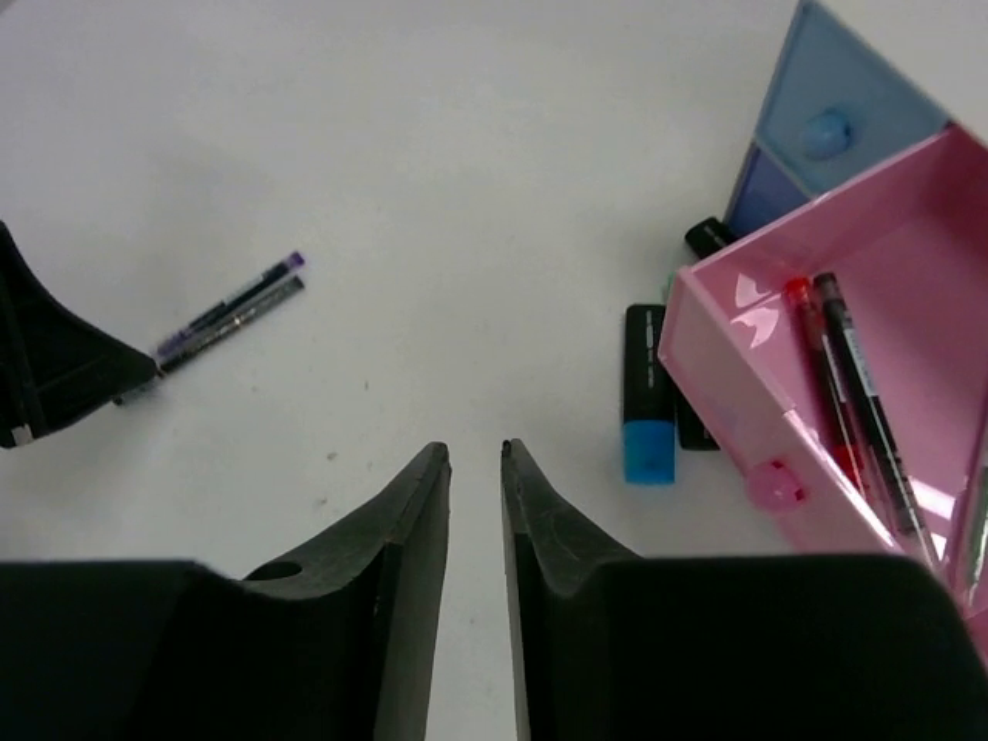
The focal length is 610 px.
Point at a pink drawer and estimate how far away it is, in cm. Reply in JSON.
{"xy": [900, 232], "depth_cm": 26.6}
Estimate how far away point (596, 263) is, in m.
0.382
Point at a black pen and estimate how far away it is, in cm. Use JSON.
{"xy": [903, 510], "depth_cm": 22.7}
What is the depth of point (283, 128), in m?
0.455
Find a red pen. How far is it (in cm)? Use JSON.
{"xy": [839, 428], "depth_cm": 24.1}
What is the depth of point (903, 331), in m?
0.253
